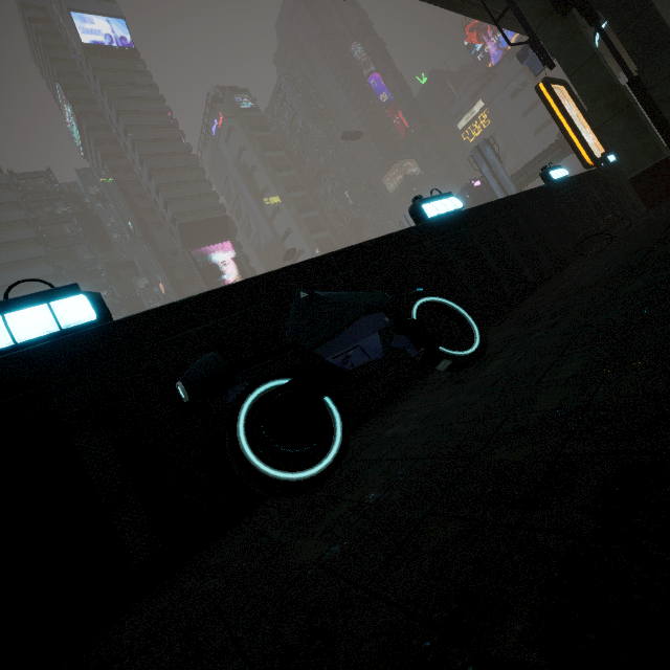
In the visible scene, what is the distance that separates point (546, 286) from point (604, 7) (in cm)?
910

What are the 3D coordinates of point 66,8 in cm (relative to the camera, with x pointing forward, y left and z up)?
(5650, 4529, 5500)

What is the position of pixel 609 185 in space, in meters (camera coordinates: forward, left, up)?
(10.73, -8.81, 4.78)

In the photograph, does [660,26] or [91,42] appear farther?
[91,42]

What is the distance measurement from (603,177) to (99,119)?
266 feet

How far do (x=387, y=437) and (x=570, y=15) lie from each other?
13649mm

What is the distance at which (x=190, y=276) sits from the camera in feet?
199

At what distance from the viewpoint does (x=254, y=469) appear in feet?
7.34

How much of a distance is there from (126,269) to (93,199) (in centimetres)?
1263

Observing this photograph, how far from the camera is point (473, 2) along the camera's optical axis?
14.3 metres

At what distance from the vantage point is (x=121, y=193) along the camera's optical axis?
59625mm

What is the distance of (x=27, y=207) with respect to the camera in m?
49.4

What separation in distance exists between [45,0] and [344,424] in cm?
10331

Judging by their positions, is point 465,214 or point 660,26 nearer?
point 465,214

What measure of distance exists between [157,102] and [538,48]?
73.7 meters

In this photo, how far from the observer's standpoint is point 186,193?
59031 millimetres

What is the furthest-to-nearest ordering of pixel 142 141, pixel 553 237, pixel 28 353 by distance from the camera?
1. pixel 142 141
2. pixel 553 237
3. pixel 28 353

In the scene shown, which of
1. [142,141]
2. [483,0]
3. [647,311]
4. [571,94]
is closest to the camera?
[647,311]

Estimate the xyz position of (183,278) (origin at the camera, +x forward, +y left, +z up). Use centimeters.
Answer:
(5994, 2707, 1002)

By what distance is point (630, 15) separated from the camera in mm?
8820

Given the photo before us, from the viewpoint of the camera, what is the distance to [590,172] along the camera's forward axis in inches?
423

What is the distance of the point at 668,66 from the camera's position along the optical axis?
8656 millimetres

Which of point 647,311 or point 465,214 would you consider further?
point 465,214
